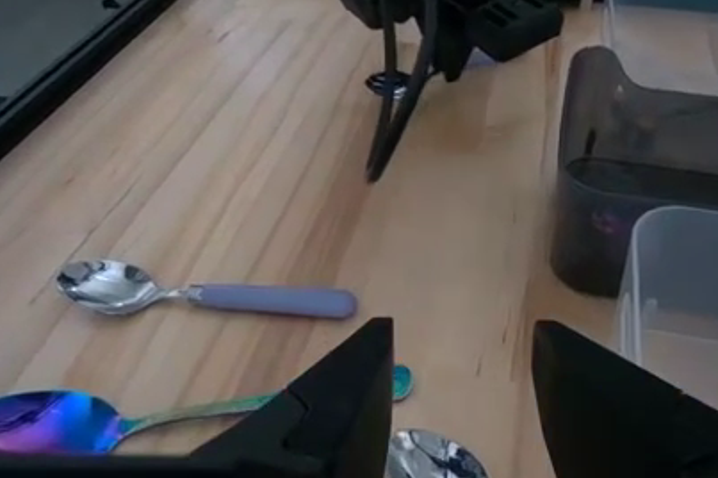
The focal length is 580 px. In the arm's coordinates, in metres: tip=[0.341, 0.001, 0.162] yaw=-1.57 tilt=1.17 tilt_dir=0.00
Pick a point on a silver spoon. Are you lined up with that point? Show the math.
Silver spoon: pixel (439, 475)
Spot straight below the gripper: below the picture
Gap right in the picture ≈ -0.003 m
Gap up in the picture ≈ 0.050 m
Picture right, in the arm's axes = (cos(yaw), sin(yaw)) = (cos(-1.57), sin(-1.57)) = (0.001, -1.000)
Picture up, in the arm's axes = (-sin(yaw), cos(yaw)) = (1.000, 0.001)
Move = gap right × picture right + gap up × picture up = -0.003 × (0.001, -1.000) + 0.050 × (1.000, 0.001) = (0.050, 0.003) m
Goal = tip + move = (0.341, 0.001) + (0.050, 0.003) = (0.391, 0.004) m
Distance to move = √(0.050² + 0.003²) = 0.050 m
Lined up (within 0.02 m)? 0.050 ≥ 0.02, so no
